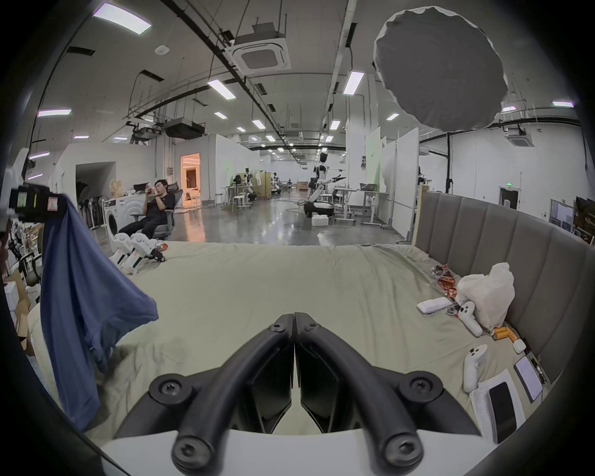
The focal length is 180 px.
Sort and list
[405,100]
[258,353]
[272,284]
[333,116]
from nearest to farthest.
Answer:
[258,353] < [272,284] < [405,100] < [333,116]

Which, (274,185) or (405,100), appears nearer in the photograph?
(405,100)

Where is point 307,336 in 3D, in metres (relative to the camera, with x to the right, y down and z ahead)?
(0.005, 0.046, 0.075)

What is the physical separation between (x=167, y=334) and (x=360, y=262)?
79.2 cm

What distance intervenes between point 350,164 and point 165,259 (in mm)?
5639

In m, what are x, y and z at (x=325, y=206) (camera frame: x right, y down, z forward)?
(0.638, -0.733, 3.933)

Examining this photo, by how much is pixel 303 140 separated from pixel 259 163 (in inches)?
80.74

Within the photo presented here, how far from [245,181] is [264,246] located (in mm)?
5925

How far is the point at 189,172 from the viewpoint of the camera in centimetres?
615.6

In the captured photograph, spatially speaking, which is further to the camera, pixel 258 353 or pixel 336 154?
pixel 336 154

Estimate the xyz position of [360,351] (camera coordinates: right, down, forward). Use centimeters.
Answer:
(14.3, 25.9, 33.4)

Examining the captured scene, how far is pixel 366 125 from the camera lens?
483.8 cm

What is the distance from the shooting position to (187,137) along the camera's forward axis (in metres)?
5.453

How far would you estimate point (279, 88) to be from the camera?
4.835 m

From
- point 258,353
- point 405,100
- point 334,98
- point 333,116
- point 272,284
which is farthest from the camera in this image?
point 333,116

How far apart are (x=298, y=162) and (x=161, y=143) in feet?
19.205

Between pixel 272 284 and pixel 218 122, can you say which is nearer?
pixel 272 284

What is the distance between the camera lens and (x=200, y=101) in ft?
15.312

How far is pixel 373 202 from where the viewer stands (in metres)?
3.719

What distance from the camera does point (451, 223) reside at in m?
0.616

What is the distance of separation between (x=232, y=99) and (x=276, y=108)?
2643mm

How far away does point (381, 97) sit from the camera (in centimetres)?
451.0

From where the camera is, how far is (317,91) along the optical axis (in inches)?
190.73
